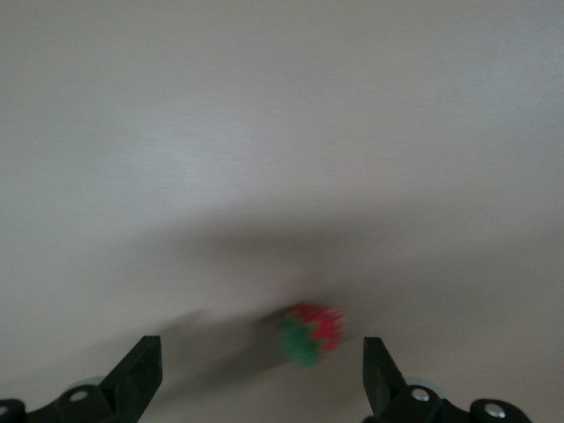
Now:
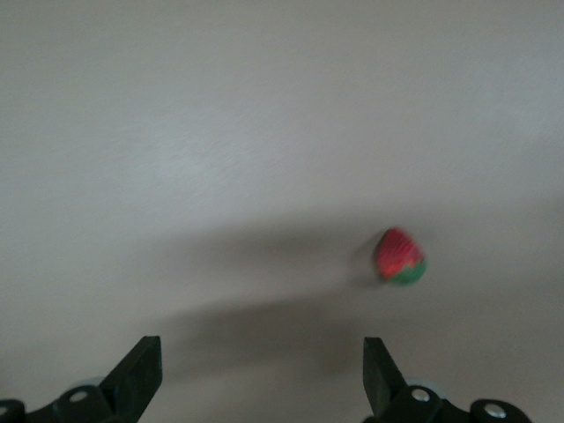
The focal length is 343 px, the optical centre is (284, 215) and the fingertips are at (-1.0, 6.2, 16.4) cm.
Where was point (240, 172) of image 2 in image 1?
[229, 161]
